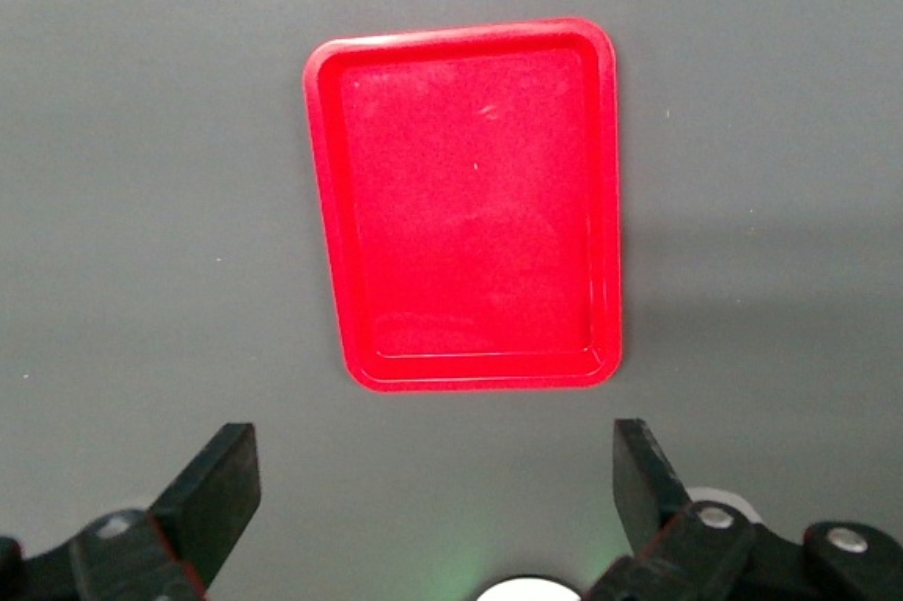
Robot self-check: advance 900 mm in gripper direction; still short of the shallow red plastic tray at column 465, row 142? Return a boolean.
false

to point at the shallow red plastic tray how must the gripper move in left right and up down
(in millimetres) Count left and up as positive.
[0, 108]

